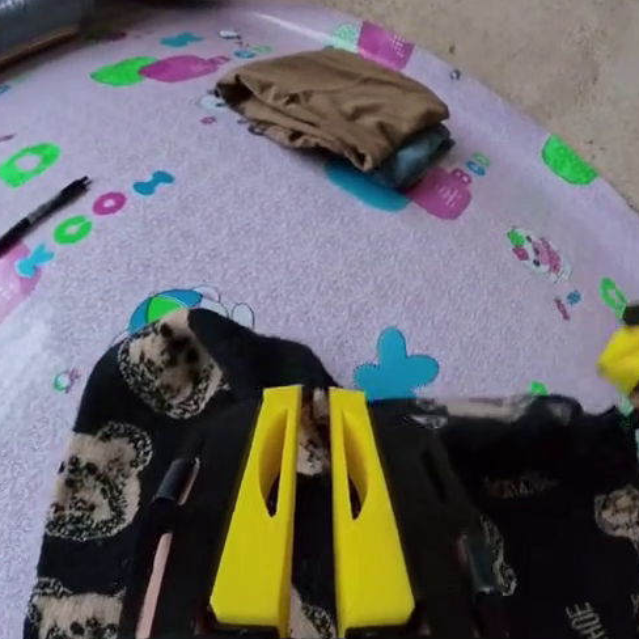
Input: Give the 3D distance separating point (270, 318) and point (406, 364). Answer in centimeters. No need to be exact.
Output: Just about 13 cm.
Input: Say the depth of point (80, 215). Answer in centimeters. No need to be exact.
Output: I'd estimate 34 cm.
Input: How far does point (491, 527) lie from the point of view of this shot? Answer in centimeters. No need to be exact.
Output: I'd say 25 cm.
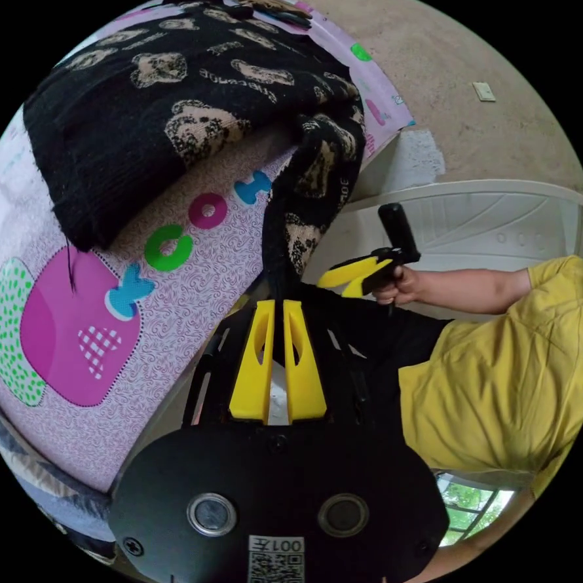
Input: Give the 3D distance separating point (409, 235) and point (268, 456). Answer in centimeters. No need to be exact.
Output: Just about 34 cm.
Input: Say the depth of point (410, 240). Answer in centimeters. No need to be exact.
Output: I'd estimate 27 cm.
Input: How far does point (293, 148) lie from the point of view of this shot? Answer in centimeters. No need to be exact.
Output: I'd say 28 cm.
